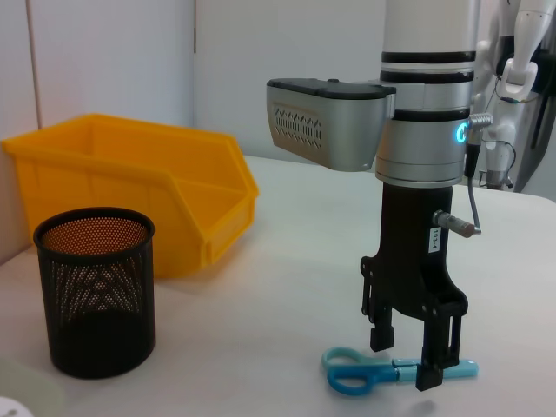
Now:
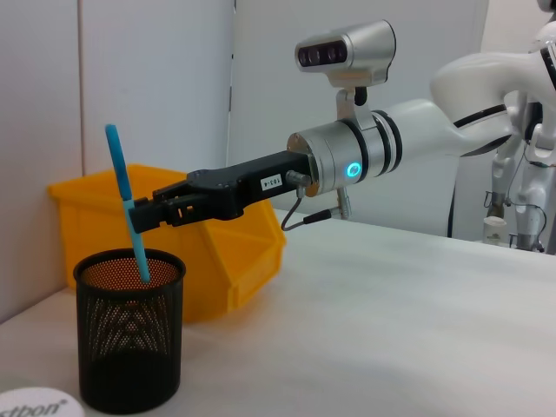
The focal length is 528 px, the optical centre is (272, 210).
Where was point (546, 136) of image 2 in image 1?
[516, 71]
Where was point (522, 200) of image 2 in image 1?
[492, 136]
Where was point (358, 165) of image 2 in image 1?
moved
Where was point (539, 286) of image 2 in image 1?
[510, 226]
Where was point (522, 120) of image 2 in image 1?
[493, 55]
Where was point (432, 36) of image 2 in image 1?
out of view
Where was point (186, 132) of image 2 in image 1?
[149, 77]
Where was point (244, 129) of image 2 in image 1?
[211, 73]
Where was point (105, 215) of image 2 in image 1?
[65, 171]
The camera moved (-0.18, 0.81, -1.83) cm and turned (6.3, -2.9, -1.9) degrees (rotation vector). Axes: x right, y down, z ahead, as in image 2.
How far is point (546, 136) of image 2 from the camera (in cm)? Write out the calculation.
In image 1: (516, 71)
Lens distortion: small
With the camera's turn undone = (516, 71) rotated by (-6.3, 2.9, 1.9) degrees = (547, 137)
Parallax in x = 547 - 546 = 1 px, too small to triangulate
Estimated depth: about 177.9 cm
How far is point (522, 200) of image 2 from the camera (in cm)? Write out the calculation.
In image 1: (492, 136)
Lens distortion: small
With the camera's turn undone = (492, 136) rotated by (-6.3, 2.9, 1.9) degrees = (523, 201)
Parallax in x = 523 - 522 = 1 px, too small to triangulate
Estimated depth: about 184.9 cm
